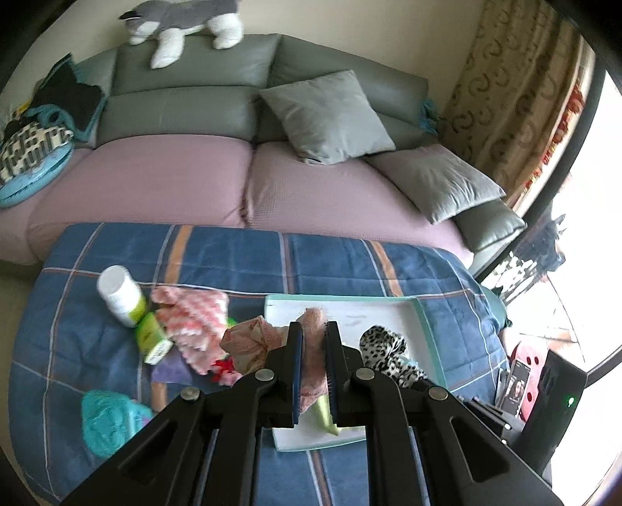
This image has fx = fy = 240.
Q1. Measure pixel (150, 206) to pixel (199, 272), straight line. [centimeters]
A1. Roughly 26 centimeters.

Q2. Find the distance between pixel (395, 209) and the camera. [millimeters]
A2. Roughly 680 millimeters.

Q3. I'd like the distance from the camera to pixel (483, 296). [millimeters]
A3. Roughly 518 millimeters.

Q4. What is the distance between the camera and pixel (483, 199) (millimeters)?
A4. Roughly 661 millimeters.

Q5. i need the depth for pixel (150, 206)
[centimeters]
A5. Roughly 46 centimeters.

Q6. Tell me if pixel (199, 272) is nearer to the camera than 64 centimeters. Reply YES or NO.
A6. YES.

